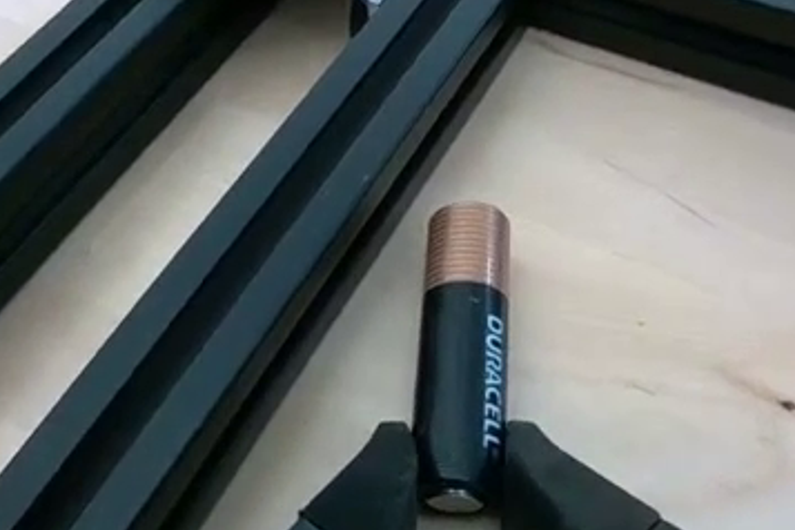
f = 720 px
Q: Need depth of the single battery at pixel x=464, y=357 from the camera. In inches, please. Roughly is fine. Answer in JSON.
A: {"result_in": 4}
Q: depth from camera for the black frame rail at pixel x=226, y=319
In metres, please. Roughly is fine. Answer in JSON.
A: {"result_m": 0.10}
